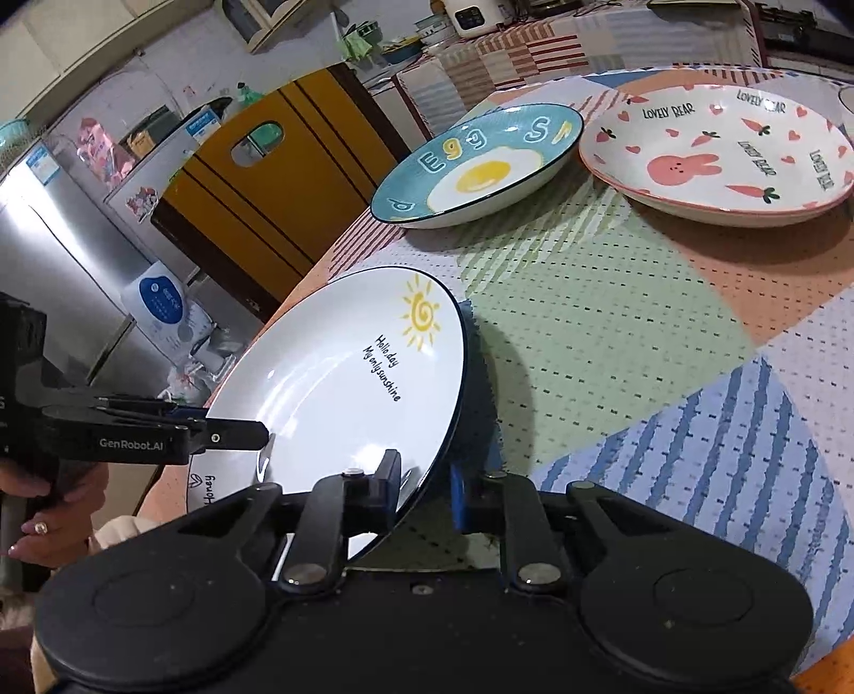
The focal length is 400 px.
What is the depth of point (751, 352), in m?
0.126
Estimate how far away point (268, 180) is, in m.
0.543
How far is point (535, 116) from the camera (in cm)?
31.5
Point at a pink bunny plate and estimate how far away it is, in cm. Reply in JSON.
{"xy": [704, 152], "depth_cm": 19.5}
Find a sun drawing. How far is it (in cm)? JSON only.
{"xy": [422, 326], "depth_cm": 20.4}
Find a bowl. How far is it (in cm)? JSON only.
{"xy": [493, 160], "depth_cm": 33.1}
